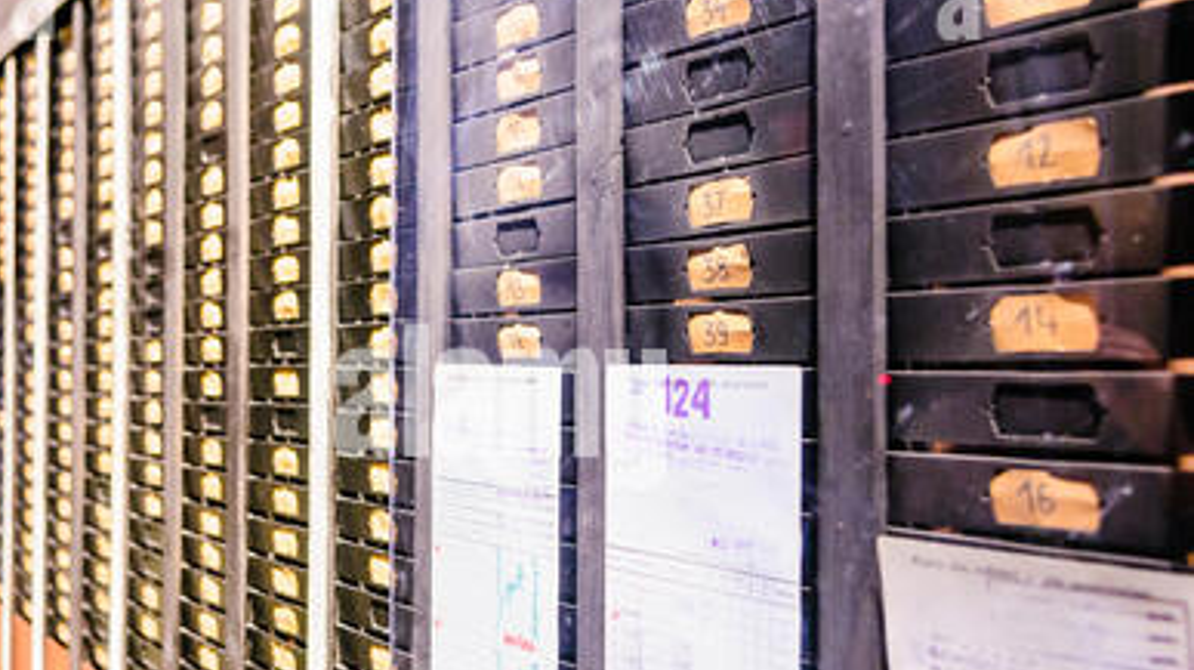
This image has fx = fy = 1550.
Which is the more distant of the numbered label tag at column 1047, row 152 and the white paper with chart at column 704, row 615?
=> the white paper with chart
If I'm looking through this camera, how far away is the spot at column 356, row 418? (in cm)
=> 91.7 cm
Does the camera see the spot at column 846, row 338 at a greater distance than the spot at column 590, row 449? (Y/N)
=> N
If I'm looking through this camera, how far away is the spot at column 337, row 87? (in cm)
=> 92.7 cm
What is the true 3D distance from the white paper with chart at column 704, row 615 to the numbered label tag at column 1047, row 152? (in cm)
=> 24.4 cm
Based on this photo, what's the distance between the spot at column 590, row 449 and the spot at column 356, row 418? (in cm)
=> 21.6 cm
